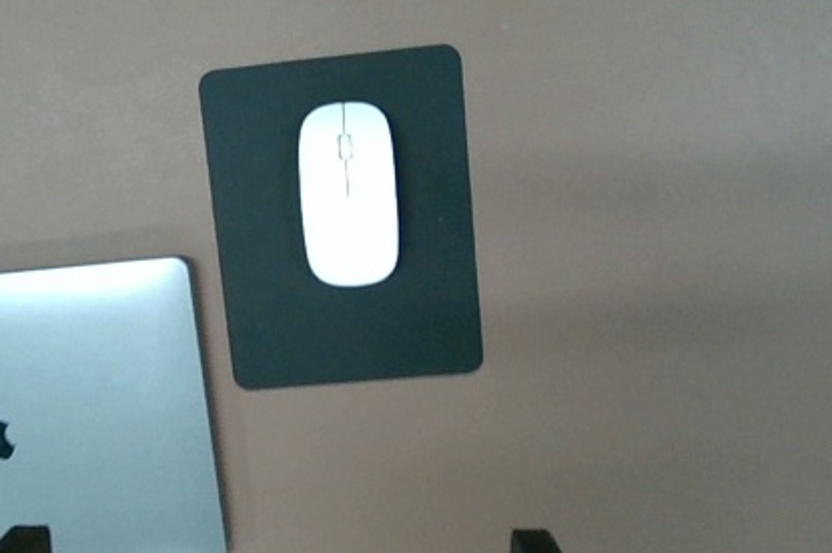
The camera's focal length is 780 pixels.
Query: how far away is the white mouse @ (347, 147) from the camera in this shot
No need to be exact. Tell me briefly.
Result: Close to 18 inches.
Query: Can you estimate how long the white mouse @ (347, 147) is? No need to be exact. Answer in a sentence.
Result: It measures roughly 4 inches.
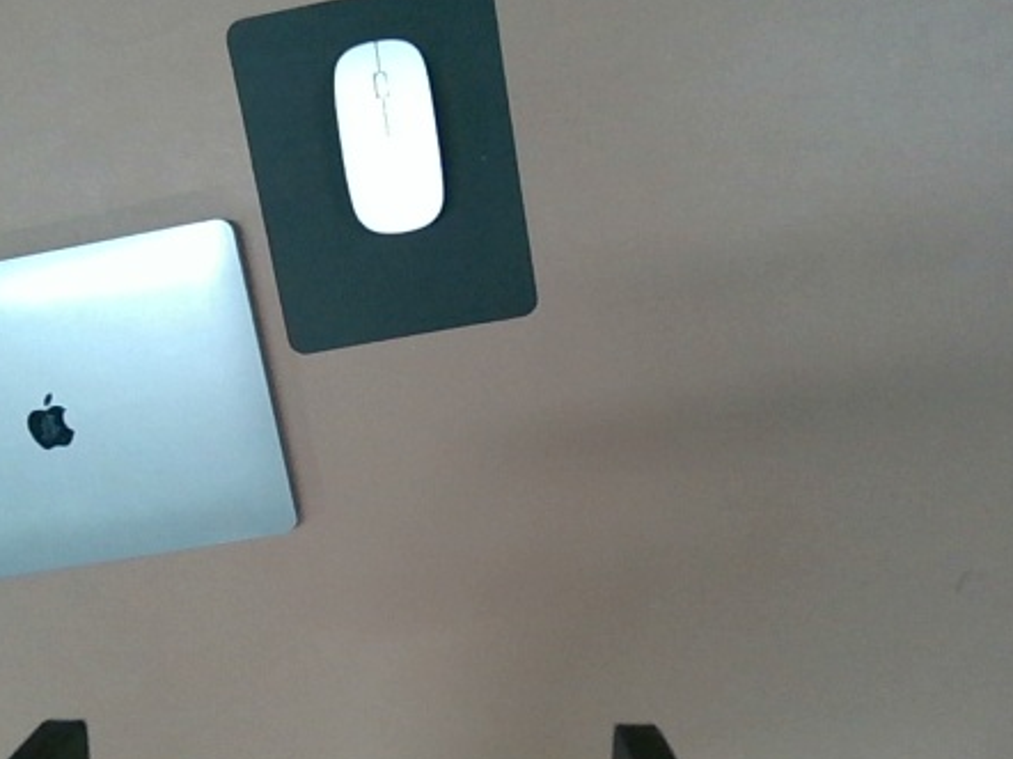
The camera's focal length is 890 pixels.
Query: how far away is the mouse @ (381, 79) from the camera in this shot
No need to be exact. Tell me briefly.
Result: Close to 21 inches.
Query: Can you estimate how long the mouse @ (381, 79) is? No need to be exact. Answer in a sentence.
Result: It measures roughly 4 inches.
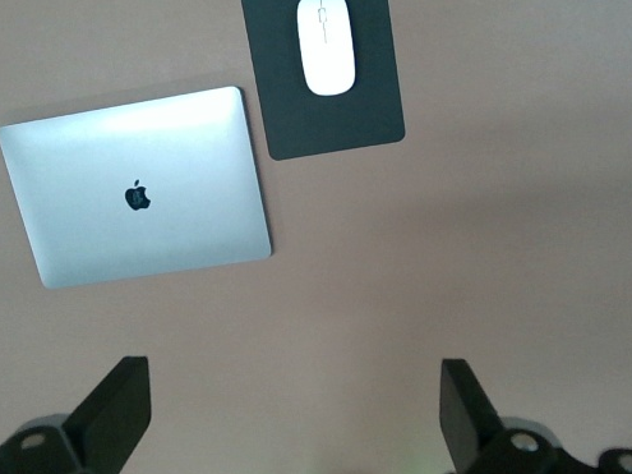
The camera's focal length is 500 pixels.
Query: how far away is the silver laptop @ (144, 188) from the camera in this shot
No need to be exact. Tell me briefly.
Result: Close to 24 inches.
Query: Can you estimate how long the silver laptop @ (144, 188) is? No need to be exact. Answer in a sentence.
Result: It measures roughly 12 inches.
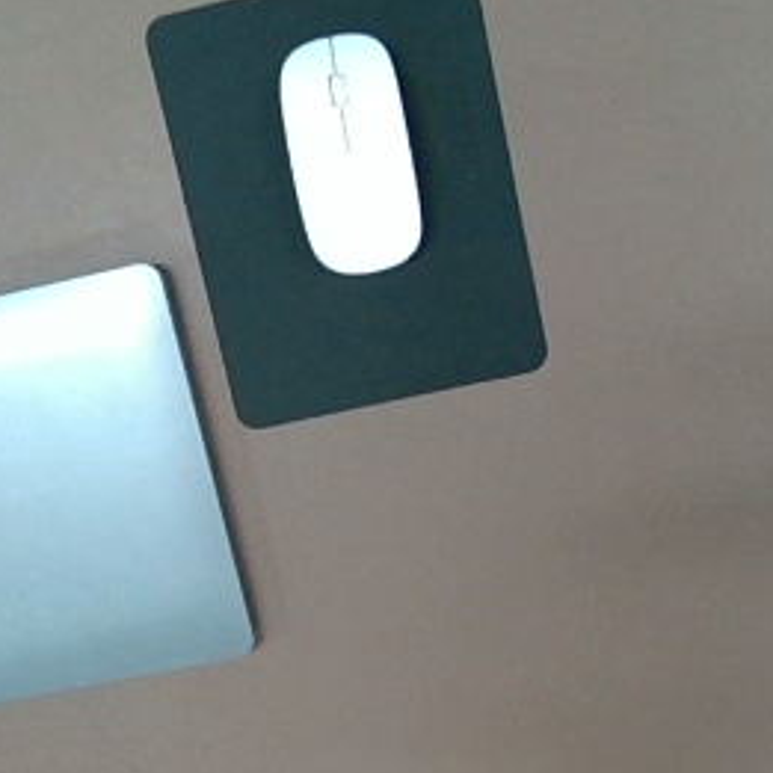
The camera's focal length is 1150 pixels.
Query: how far away is the mouse @ (339, 96) from the camera in this shot
No need to be exact. Tell me briefly.
Result: Close to 22 inches.
